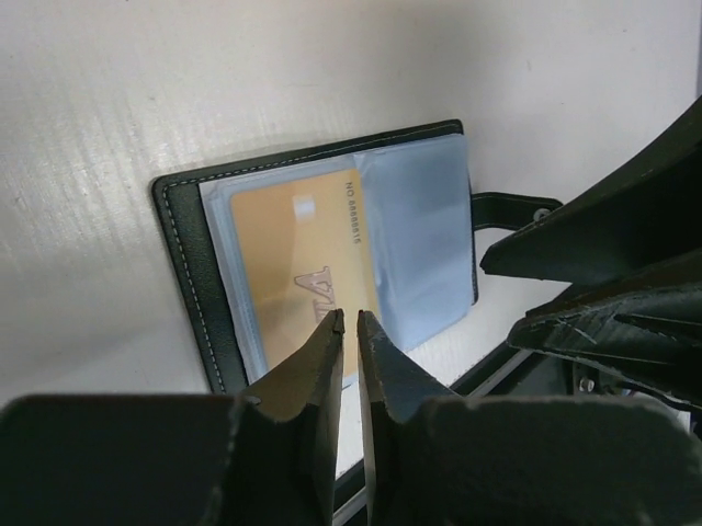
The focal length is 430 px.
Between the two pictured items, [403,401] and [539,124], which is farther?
[539,124]

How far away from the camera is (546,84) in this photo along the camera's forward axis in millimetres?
274

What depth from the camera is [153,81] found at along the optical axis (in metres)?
0.126

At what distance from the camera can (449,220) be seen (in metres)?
0.213

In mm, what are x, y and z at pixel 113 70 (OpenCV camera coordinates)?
(-67, -56, 119)

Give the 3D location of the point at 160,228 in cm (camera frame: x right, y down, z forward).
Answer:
(-6.0, -1.3, 13.3)

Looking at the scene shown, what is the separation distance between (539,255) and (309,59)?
4.72 inches

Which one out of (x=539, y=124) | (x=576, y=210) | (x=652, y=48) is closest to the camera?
(x=576, y=210)

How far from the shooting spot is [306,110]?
162mm

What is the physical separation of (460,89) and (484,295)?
0.389ft

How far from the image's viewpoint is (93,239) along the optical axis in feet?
0.399

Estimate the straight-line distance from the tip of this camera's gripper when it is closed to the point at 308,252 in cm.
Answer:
3.0

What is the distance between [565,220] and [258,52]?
0.130 meters

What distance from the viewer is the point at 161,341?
5.44 inches

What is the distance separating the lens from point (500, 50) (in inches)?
9.34

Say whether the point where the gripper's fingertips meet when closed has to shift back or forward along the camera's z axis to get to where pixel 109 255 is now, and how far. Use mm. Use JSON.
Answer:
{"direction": "back", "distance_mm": 25}

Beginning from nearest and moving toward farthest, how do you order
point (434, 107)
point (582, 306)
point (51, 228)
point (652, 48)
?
point (51, 228) → point (582, 306) → point (434, 107) → point (652, 48)

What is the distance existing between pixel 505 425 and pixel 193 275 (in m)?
0.122

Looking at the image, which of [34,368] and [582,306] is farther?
[582,306]

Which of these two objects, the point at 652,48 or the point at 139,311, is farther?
the point at 652,48

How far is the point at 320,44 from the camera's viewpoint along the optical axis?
0.162m

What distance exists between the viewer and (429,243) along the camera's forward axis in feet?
0.673

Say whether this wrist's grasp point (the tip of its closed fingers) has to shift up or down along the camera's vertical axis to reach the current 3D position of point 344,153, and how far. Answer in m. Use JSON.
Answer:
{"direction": "up", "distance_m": 0.063}

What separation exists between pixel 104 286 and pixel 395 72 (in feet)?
0.472

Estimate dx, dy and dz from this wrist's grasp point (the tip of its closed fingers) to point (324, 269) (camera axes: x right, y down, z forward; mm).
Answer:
(-10, -17, 17)

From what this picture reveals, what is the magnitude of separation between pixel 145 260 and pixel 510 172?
0.698 ft

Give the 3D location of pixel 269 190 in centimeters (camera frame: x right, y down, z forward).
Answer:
(-2.9, -2.7, 14.7)
